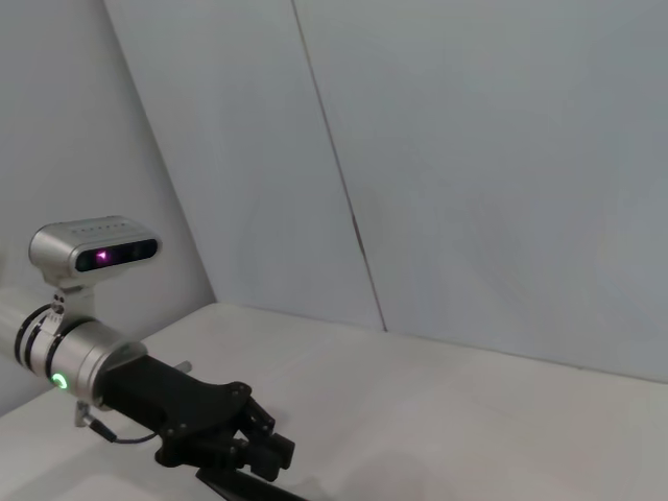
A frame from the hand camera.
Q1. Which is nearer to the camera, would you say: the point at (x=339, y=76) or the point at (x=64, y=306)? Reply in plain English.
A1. The point at (x=64, y=306) is closer to the camera.

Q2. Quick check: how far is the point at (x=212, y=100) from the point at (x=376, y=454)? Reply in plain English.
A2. Around 53.7 cm, point to point.

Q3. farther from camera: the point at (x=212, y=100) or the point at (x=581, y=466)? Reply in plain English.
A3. The farther one is the point at (x=212, y=100).

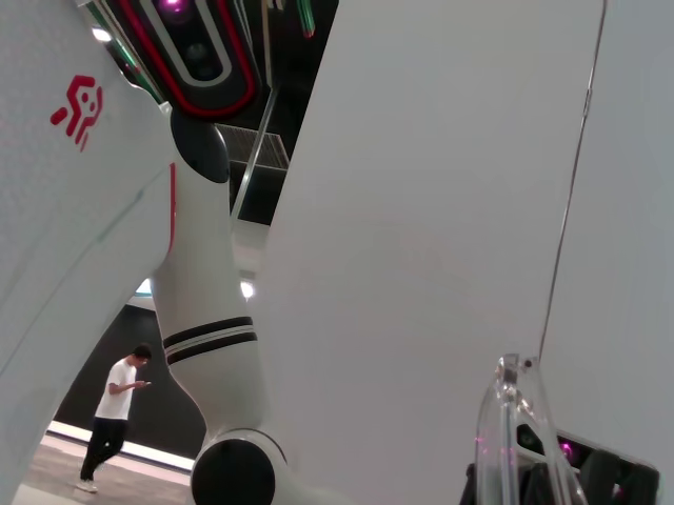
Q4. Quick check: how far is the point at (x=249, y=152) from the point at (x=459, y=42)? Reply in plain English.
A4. Around 311.9 cm, point to point.

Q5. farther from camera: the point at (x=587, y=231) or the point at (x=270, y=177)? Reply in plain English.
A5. The farther one is the point at (x=270, y=177).

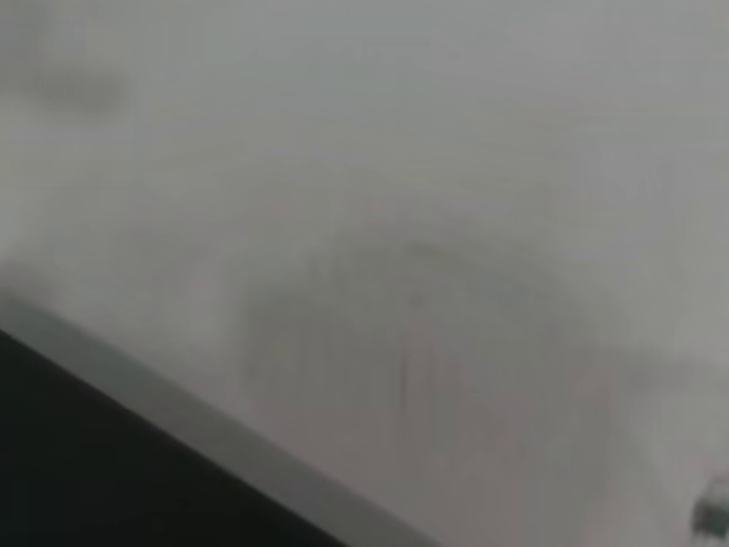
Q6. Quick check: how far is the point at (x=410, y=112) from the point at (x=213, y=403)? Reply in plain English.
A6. Around 7.6 cm, point to point.

